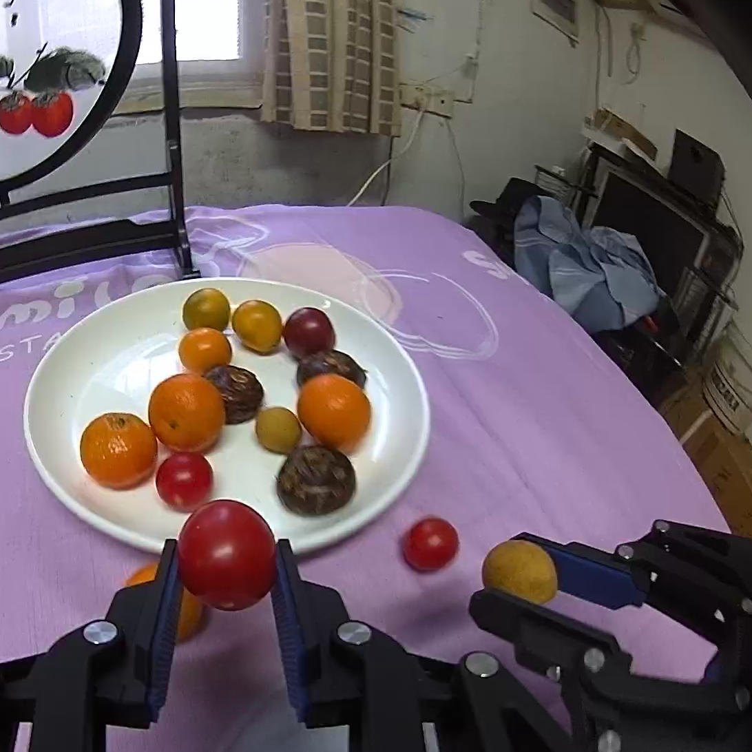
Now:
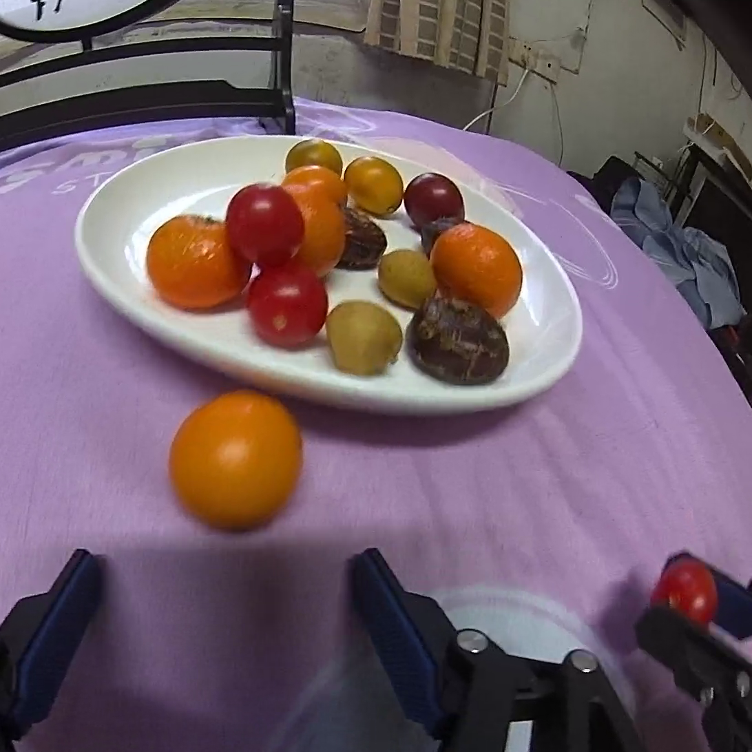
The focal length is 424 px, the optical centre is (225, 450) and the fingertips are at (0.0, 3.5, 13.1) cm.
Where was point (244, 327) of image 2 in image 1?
[158, 498]
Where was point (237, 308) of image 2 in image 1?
[152, 479]
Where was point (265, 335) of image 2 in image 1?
[172, 507]
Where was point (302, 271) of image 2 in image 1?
[195, 448]
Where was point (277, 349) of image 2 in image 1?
[181, 514]
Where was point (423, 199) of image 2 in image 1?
[299, 333]
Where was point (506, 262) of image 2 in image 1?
[353, 404]
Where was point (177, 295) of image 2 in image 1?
[106, 480]
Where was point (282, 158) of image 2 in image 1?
[180, 307]
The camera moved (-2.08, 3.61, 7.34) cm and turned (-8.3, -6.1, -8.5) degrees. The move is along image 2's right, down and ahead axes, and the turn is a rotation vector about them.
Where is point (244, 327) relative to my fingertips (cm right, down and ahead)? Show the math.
In image 1: (158, 498)
Lens distortion: small
Without the rotation = (158, 498) rotated by (8.3, 6.1, 8.5) degrees = (202, 429)
Parallax in y = 429 - 327 = 102 px
Pixels from centre = 429 - 450 = -21 px
Depth = (focal length · move down - pixels from centre · move ahead) / parallax = (424 · 3.61 - (-21) · 7.34) / 102 = (1530.64 - (-154.14)) / 102 = 1684.78 / 102 = 16.5 cm
Right of the camera = (x - centre x) · depth / focal length = (244 - 225) · 16.5 / 424 = 0.7 cm
Down from the camera = (y - centre y) · depth / focal length = (327 - 450) · 16.5 / 424 = -4.8 cm
Offset = (right, down, depth) - fingertips = (0.7, -4.8, 16.5) - (0.0, 3.5, 13.1) = (0.7, -8.3, 3.4) cm
Is that point where the fingertips would close? no
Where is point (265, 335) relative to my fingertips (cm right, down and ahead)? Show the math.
In image 1: (172, 507)
Lens distortion: small
Without the rotation = (172, 507) rotated by (8.3, 6.1, 8.5) degrees = (214, 440)
Parallax in y = 440 - 335 = 105 px
Pixels from centre = 440 - 450 = -10 px
Depth = (focal length · move down - pixels from centre · move ahead) / parallax = (424 · 3.61 - (-10) · 7.34) / 105 = (1530.64 - (-73.4)) / 105 = 1604.04 / 105 = 15.3 cm
Right of the camera = (x - centre x) · depth / focal length = (265 - 225) · 15.3 / 424 = 1.4 cm
Down from the camera = (y - centre y) · depth / focal length = (335 - 450) · 15.3 / 424 = -4.1 cm
Offset = (right, down, depth) - fingertips = (1.4, -4.1, 15.3) - (0.0, 3.5, 13.1) = (1.4, -7.6, 2.2) cm
Is that point where the fingertips would close? no
